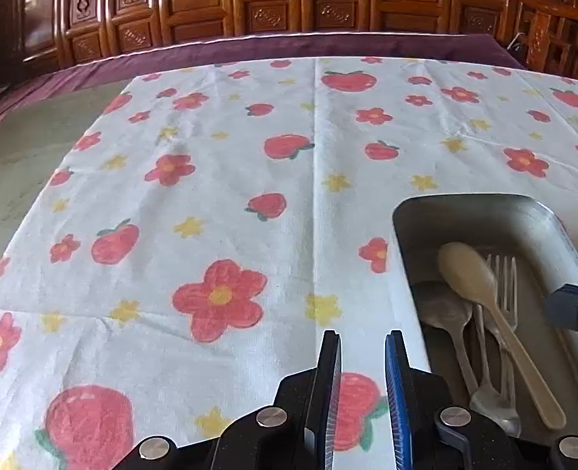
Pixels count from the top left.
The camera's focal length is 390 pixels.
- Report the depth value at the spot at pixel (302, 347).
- 23.5 centimeters.
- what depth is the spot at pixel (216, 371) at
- 22.9 centimeters.
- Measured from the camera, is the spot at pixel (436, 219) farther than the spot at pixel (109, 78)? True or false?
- False.
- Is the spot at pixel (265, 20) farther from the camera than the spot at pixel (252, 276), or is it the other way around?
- The spot at pixel (265, 20).
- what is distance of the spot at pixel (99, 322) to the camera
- 26.3 centimeters.
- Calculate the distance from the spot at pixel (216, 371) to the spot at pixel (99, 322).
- 10.6 centimeters.
